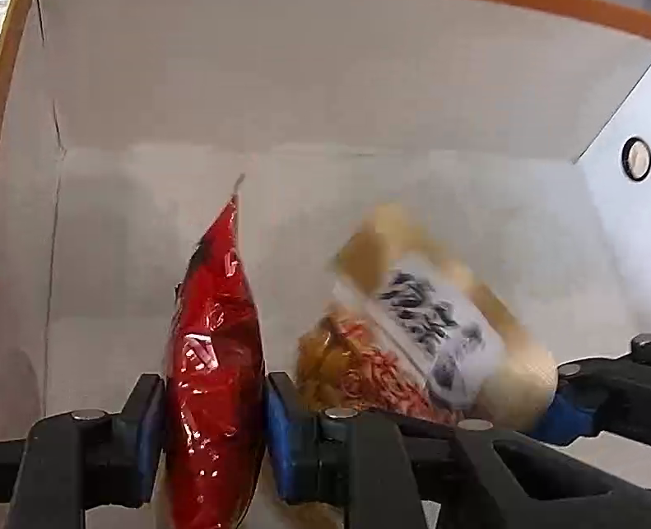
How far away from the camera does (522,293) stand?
0.902 ft

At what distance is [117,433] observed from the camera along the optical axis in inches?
4.12

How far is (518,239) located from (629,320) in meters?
0.074

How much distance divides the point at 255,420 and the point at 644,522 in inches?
3.43

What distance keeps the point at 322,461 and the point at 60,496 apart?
0.044 m

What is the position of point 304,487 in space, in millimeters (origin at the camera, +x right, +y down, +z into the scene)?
(-3, 38, 101)

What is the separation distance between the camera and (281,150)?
28.0 cm

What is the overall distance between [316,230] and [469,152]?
102 millimetres

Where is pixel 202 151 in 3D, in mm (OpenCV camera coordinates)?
(-55, -51, 267)

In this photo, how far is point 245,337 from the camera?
140mm

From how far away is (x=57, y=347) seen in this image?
0.681 ft

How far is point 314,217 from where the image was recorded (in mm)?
265

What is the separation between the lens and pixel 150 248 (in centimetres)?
23.7

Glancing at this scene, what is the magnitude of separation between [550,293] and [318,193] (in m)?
0.120

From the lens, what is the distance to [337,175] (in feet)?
0.924

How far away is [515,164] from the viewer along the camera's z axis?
315 mm

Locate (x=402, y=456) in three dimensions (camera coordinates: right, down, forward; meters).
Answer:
(0.013, 0.029, 0.091)

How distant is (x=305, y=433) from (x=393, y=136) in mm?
207
